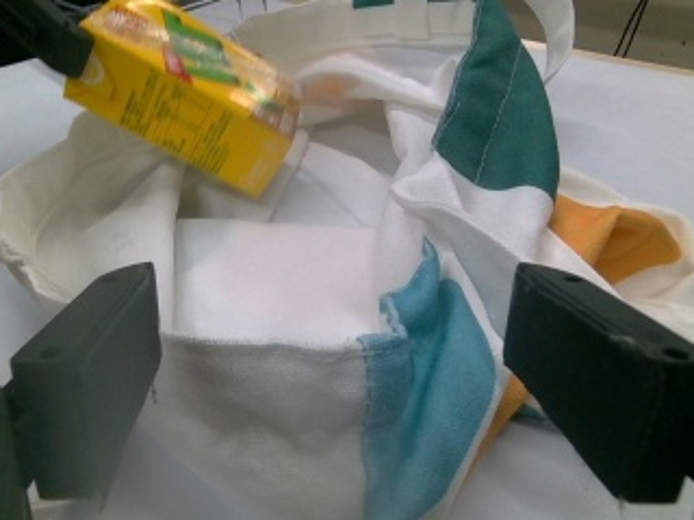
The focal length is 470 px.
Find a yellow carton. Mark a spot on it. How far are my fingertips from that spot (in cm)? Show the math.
Where the fingertips would meet: pixel (327, 287), depth ~ 11.2 cm
Yellow carton: pixel (174, 81), depth ~ 22.4 cm
Forward = object depth - fingertip depth = 22.4 - 11.2 = 11.2 cm
Right of the fingertips ~ -6.4 cm
Down from the fingertips ~ -9.2 cm
Distance = sqrt(forward**2 + right**2 + down**2) = sqrt(11.2**2 + (-6.4)**2 + (-9.2)**2) = 15.8 cm
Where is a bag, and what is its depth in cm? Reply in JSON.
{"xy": [337, 391], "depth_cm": 10.8}
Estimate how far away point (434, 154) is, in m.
0.182
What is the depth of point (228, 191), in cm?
28.2
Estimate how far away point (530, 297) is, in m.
0.086
